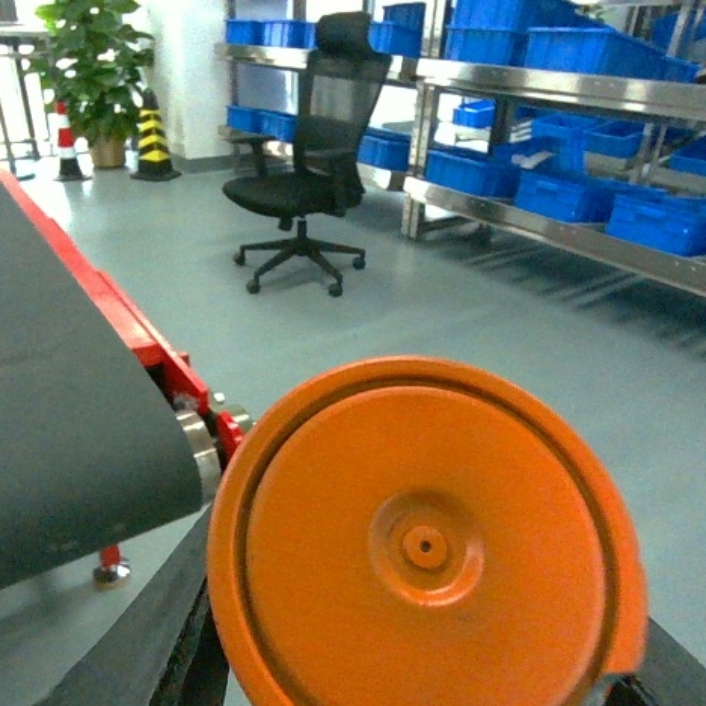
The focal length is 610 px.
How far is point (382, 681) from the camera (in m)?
0.06
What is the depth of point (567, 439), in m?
0.07
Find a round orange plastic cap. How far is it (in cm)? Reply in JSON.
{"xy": [424, 558], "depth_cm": 6.6}
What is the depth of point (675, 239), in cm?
222.4
